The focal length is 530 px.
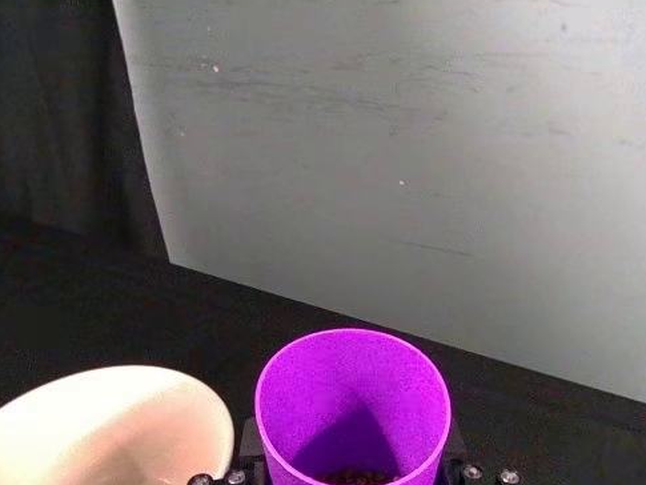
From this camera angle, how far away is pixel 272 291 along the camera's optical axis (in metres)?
0.948

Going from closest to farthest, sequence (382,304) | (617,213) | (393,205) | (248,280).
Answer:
(617,213) < (393,205) < (382,304) < (248,280)

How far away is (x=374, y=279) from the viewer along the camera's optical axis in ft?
2.717

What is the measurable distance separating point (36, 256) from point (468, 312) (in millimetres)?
581

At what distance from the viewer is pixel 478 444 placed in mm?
353

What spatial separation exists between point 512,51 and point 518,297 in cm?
32.3

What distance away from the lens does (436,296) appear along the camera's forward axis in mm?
786

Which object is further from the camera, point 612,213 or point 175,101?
point 175,101

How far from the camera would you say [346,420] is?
0.549ft

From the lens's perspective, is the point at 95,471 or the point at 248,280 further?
the point at 248,280

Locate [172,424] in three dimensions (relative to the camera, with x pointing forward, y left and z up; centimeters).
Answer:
(30.2, 8.7, -10.6)

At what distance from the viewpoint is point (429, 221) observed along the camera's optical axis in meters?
0.746

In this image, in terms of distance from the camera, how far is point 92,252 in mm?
625

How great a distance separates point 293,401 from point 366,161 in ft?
2.053

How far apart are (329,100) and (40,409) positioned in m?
0.578

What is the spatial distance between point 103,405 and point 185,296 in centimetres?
23.2

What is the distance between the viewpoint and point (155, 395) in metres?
0.302

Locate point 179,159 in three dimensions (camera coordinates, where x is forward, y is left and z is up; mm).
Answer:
(935, 258, 149)

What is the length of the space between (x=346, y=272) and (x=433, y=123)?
279 millimetres

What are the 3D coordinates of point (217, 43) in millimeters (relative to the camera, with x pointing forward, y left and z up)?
(810, 163, 310)

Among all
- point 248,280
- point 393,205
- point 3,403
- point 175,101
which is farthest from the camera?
point 248,280

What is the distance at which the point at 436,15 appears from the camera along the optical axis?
643 millimetres
